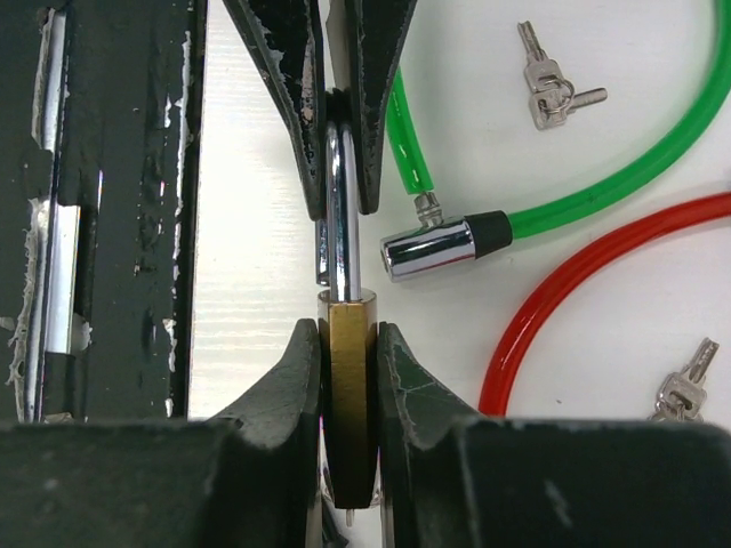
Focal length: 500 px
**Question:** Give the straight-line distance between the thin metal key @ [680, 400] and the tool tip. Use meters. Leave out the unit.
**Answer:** 0.179

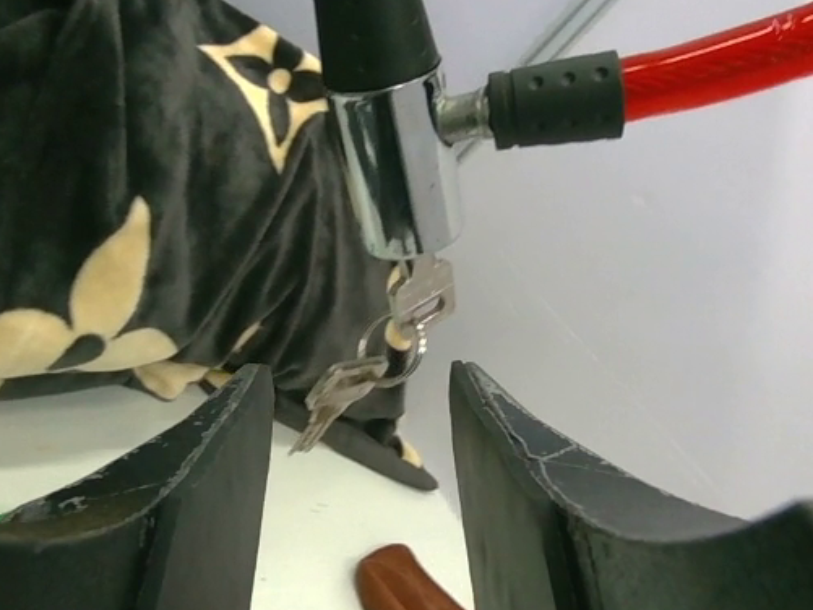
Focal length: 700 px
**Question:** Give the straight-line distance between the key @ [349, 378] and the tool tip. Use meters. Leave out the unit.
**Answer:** 0.018

